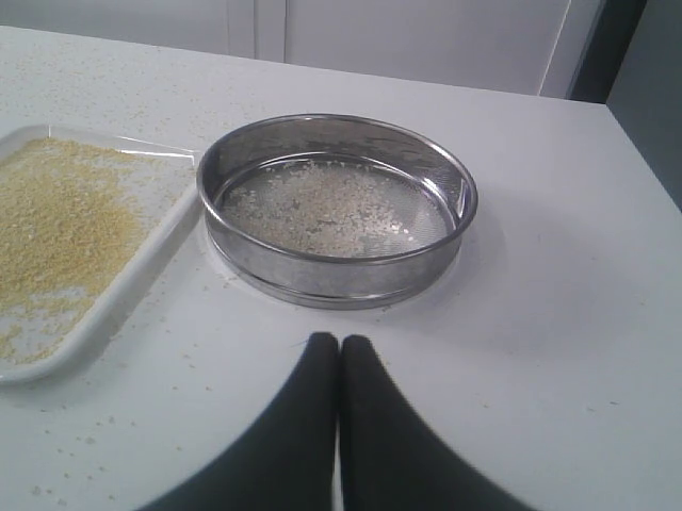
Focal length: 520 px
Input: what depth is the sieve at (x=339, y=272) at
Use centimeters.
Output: It's about 31.6 cm away.
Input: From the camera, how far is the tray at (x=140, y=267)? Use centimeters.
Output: Approximately 35.6 cm.
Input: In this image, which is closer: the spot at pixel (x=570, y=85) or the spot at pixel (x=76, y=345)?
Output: Closer: the spot at pixel (x=76, y=345)
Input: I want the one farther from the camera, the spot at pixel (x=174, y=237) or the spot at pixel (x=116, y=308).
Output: Looks like the spot at pixel (x=174, y=237).
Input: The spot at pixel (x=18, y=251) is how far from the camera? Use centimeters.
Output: About 36.3 cm.
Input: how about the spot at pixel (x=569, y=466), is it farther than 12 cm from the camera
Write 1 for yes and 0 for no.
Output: 1
